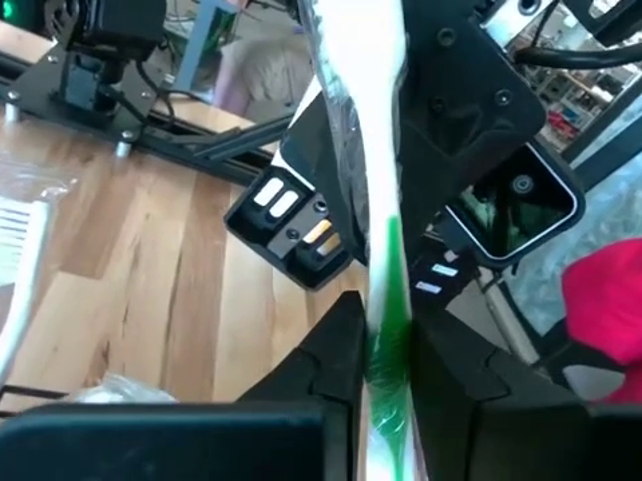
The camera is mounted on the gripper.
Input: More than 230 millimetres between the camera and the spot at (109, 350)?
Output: yep
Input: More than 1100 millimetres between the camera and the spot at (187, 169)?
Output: nope
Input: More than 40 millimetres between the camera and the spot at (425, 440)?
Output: yep
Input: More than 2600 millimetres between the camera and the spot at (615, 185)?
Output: nope
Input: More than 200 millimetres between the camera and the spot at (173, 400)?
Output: yep
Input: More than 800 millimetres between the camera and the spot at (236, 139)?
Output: nope
